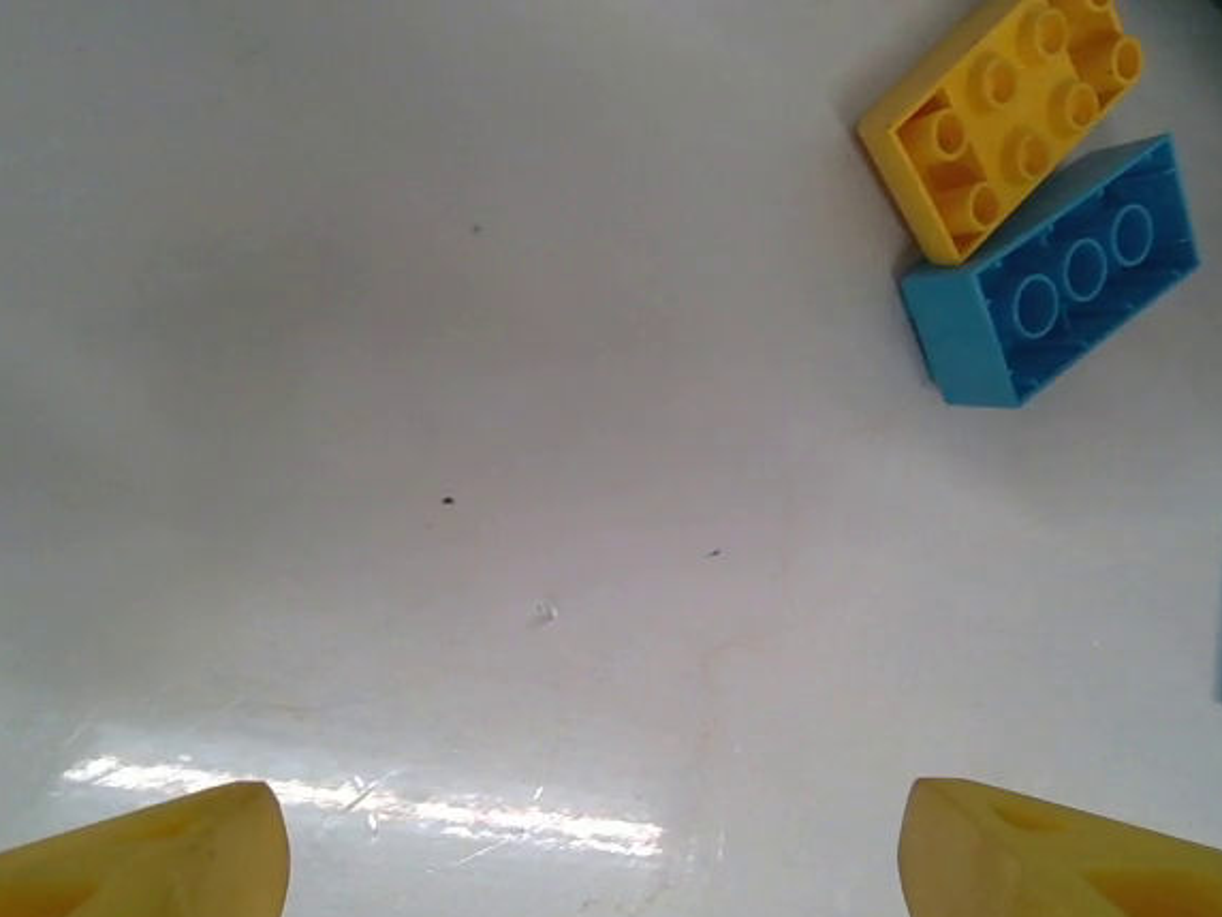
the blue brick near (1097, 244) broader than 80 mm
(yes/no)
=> no
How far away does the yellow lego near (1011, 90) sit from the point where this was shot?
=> 162 mm
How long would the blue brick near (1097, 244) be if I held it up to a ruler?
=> 67 mm
